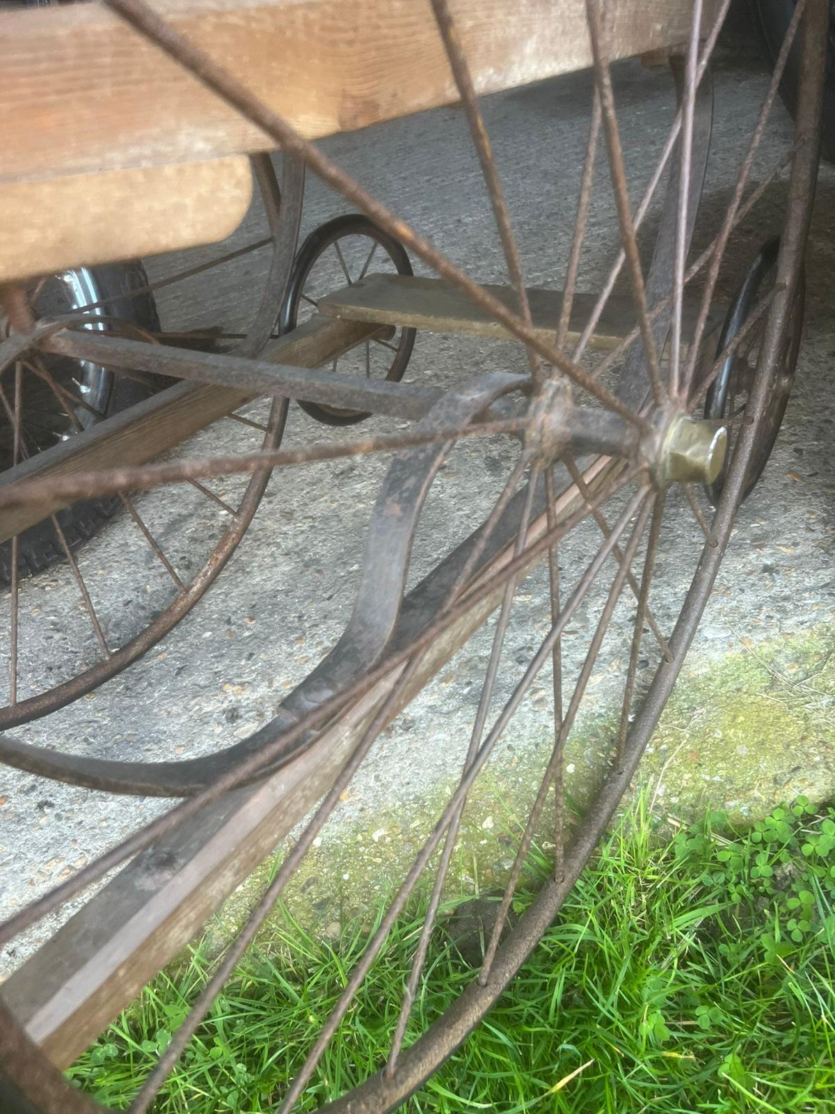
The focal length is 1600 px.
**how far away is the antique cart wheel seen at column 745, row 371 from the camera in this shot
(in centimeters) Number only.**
135.0

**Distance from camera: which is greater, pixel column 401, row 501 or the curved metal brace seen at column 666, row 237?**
curved metal brace seen at column 666, row 237

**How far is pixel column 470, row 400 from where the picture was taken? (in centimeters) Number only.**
98.3

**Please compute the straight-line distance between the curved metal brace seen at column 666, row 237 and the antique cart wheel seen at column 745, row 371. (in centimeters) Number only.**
16.3

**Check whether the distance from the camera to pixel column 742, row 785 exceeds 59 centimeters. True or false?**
True

